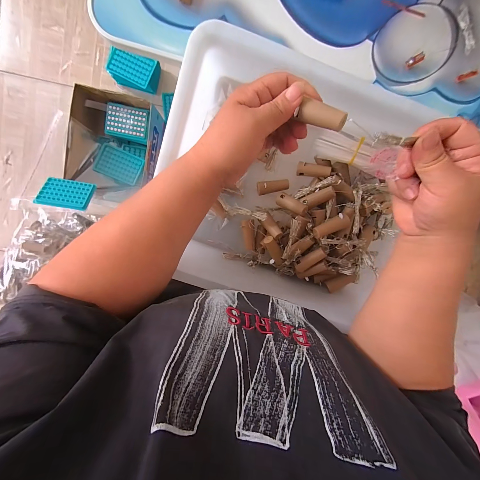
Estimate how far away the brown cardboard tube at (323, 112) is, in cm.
19.6
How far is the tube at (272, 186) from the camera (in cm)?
35.4
